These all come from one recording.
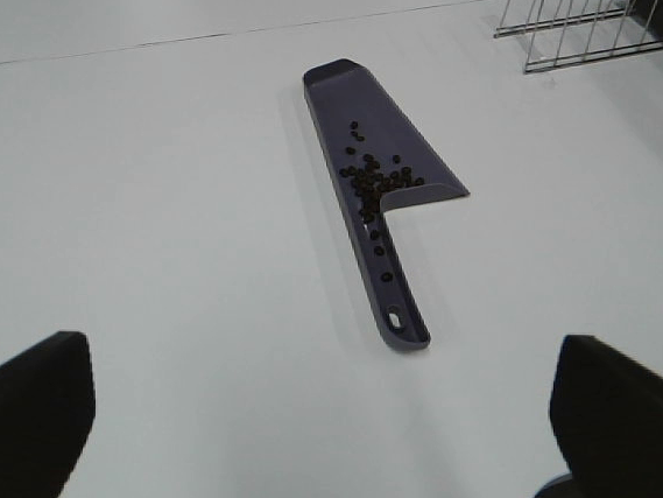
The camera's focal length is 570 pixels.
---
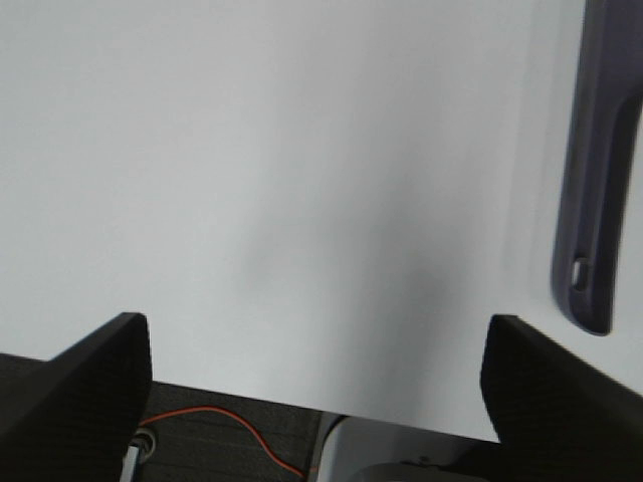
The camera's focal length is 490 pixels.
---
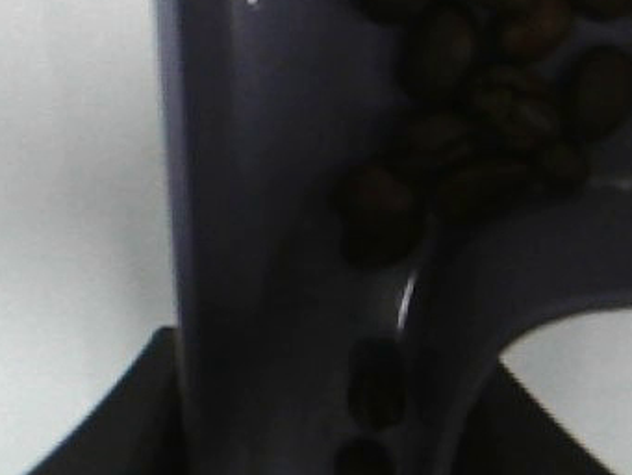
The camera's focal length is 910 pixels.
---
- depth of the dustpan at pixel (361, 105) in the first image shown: 55.4 centimeters
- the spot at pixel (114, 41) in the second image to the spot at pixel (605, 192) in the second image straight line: 30.7 centimeters
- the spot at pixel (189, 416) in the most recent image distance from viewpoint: 10.8 centimeters
